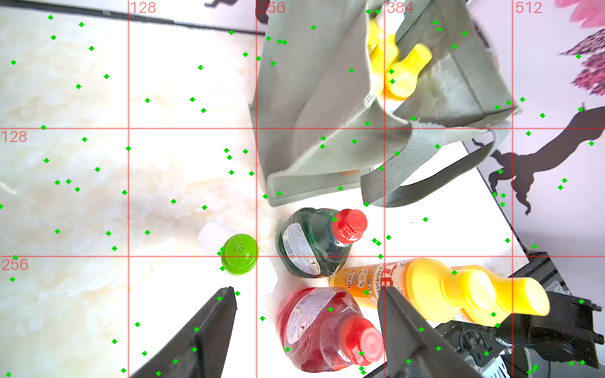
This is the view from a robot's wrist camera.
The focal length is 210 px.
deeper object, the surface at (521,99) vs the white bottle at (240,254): surface at (521,99)
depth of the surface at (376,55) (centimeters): 25.4
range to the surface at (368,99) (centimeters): 15.3
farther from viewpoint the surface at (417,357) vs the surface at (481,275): surface at (481,275)
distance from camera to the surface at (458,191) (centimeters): 56.8
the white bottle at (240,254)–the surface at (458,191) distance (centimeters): 61.7
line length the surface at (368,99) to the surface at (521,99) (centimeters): 72.8
